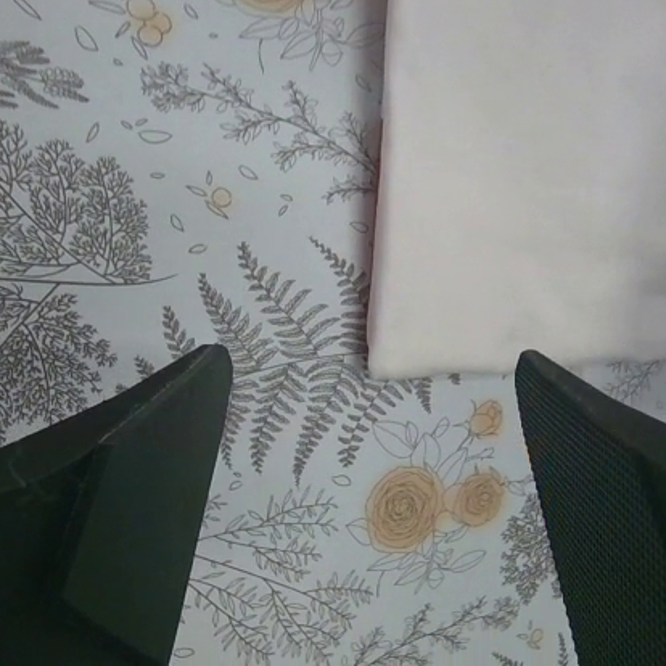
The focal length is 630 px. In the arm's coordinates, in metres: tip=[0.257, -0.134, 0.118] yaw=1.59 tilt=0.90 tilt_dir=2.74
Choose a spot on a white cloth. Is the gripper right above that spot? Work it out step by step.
White cloth: pixel (584, 58)
Spot straight below the gripper: (242, 312)
Error right in the image ≈ 0.159 m
Error up in the image ≈ 0.112 m
Image right, in the arm's axes = (cos(yaw), sin(yaw)) = (cos(1.59), sin(1.59)) = (-0.019, 1.000)
Image up, in the arm's axes = (-sin(yaw), cos(yaw)) = (-1.000, -0.019)
Move = error right × image right + error up × image up = 0.159 × (-0.019, 1.000) + 0.112 × (-1.000, -0.019) = (-0.115, 0.157) m
Goal = tip + move = (0.257, -0.134) + (-0.115, 0.157) = (0.142, 0.023) m
Length of the move = √((-0.115)² + 0.157²) = 0.195 m
Lined up (within 0.02 m)? 0.195 ≥ 0.02, so no
